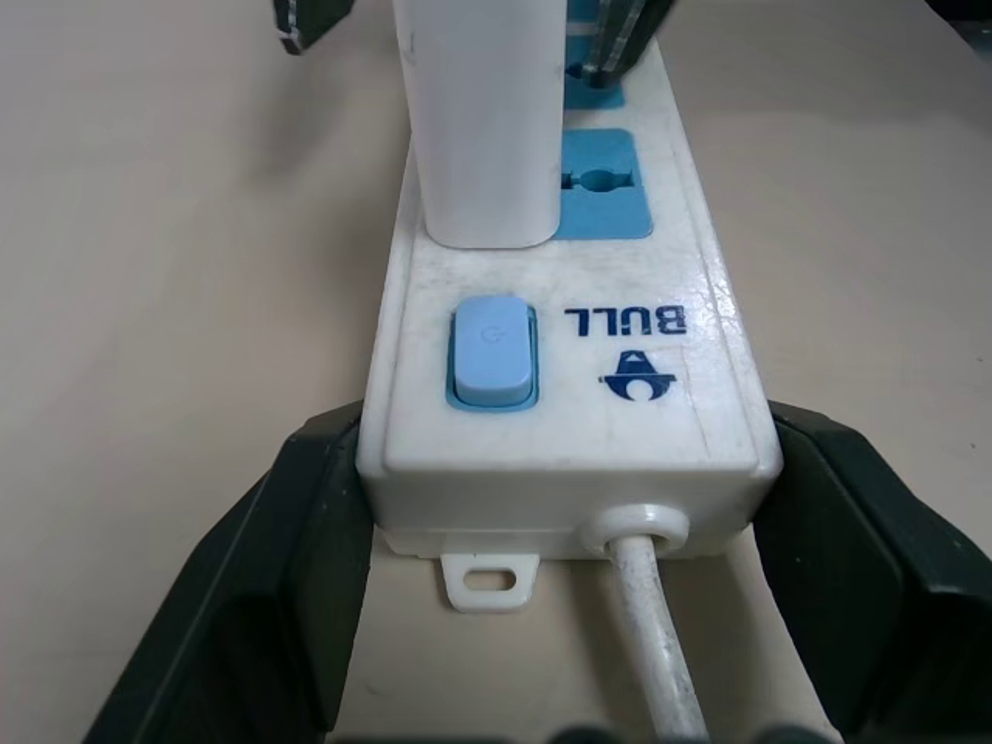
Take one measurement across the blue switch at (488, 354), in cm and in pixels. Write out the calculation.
True size: about 1.3 cm
Edge pixels: (448, 354), (537, 354)
Apparent size = 537 - 448 = 89 px
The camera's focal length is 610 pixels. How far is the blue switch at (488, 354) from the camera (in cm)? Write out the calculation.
Depth = focal length * true size / apparent size = 610 * 1.3 / 89 = 8.9 cm
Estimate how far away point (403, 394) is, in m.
0.086
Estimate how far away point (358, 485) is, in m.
0.084
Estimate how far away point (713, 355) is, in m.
0.090
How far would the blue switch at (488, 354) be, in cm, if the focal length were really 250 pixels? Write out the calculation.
Depth = focal length * true size / apparent size = 250 * 1.3 / 89 = 3.7 cm
